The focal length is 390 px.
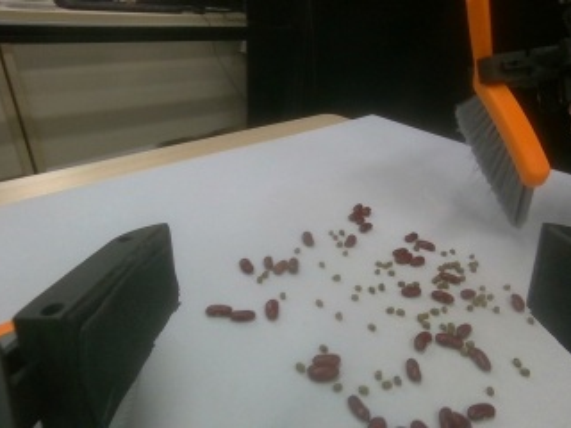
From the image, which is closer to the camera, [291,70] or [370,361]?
[370,361]

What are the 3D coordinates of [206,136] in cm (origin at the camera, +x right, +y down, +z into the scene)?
(-34.9, -34.4, 173.9)

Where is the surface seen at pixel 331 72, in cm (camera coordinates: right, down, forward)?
(16.8, -52.0, 140.5)

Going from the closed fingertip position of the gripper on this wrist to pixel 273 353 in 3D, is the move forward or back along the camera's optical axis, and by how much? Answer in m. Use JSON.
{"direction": "forward", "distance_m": 0.115}

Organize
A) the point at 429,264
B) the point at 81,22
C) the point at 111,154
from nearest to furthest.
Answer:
the point at 429,264, the point at 81,22, the point at 111,154

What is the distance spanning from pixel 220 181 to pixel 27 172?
3.854ft

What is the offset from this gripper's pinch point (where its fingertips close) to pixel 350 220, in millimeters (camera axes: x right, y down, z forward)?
(44, 0, 251)

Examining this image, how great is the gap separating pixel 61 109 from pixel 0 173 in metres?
0.272

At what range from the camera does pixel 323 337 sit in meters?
0.239

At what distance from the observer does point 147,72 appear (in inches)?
57.25

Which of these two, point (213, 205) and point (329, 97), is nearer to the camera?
point (213, 205)

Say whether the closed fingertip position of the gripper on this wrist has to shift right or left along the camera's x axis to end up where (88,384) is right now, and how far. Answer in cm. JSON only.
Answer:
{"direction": "left", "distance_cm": 4.8}

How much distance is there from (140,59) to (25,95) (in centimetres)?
38.4

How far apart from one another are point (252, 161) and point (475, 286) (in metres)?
0.289

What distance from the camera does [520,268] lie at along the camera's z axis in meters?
0.310

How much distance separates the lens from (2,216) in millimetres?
339

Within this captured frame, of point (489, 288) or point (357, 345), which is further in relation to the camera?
point (489, 288)

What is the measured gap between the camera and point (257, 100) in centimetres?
158.9

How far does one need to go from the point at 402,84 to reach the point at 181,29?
2.169ft

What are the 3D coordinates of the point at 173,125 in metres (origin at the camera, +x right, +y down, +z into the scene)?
(-0.454, -0.362, 1.613)

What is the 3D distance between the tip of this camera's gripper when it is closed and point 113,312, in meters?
0.065

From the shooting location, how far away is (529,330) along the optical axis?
0.814 ft

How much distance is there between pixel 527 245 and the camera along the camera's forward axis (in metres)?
0.342

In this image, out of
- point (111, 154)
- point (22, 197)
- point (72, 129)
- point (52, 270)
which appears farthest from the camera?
point (111, 154)

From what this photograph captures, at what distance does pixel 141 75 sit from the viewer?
144.7 centimetres

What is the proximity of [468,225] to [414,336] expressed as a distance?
170 millimetres

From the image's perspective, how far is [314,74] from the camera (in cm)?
143.7
